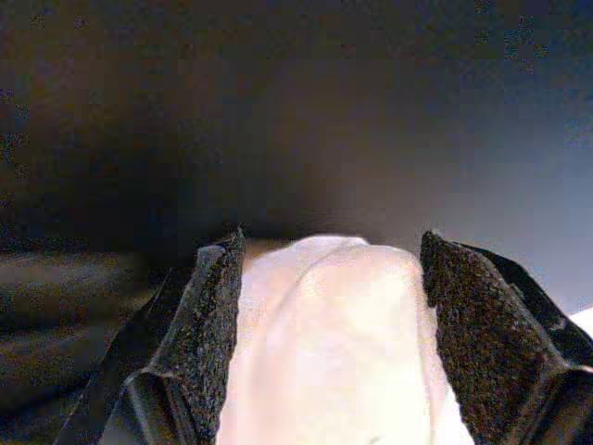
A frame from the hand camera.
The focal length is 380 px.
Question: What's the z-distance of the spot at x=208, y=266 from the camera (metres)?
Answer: roughly 0.082 m

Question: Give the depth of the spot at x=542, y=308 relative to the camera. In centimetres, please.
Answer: roughly 6.8 cm

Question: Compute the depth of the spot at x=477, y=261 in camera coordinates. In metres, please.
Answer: roughly 0.079 m

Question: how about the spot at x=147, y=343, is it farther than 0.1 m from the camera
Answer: no

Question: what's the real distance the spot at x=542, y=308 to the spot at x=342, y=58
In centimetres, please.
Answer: roughly 14.2 cm

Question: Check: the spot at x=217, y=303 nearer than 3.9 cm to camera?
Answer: no

